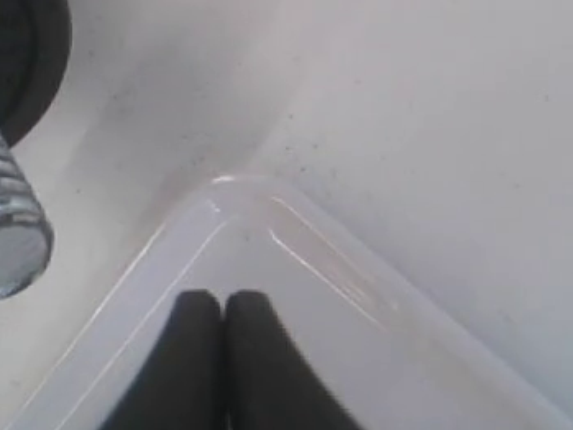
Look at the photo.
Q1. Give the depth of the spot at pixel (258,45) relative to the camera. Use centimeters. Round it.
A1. 26 cm

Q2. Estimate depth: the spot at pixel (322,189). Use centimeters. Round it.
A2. 25 cm

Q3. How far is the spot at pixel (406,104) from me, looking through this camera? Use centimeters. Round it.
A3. 24 cm

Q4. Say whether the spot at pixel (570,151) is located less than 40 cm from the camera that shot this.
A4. Yes

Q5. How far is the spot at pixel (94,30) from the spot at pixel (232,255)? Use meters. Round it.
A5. 0.10 m

